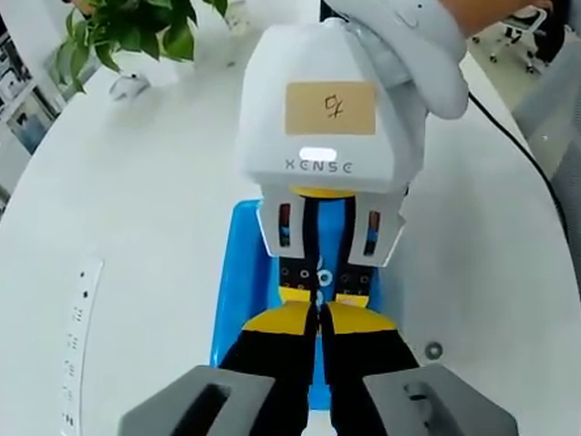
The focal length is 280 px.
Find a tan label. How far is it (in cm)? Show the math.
Location: (339, 108)
Edges: (285, 109), (374, 107)
Size in the image = sqrt((374 - 285)^2 + (109 - 107)^2) = 89 px
Real size ≈ 2.6 cm
Distance from the camera = focal length * real size / size in the image = 280 * 2.6 / 89 = 8.2 cm
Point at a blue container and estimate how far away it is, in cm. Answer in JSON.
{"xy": [249, 291], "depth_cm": 23.1}
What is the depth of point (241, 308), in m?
0.212
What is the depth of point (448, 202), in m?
0.272
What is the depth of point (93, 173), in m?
0.385
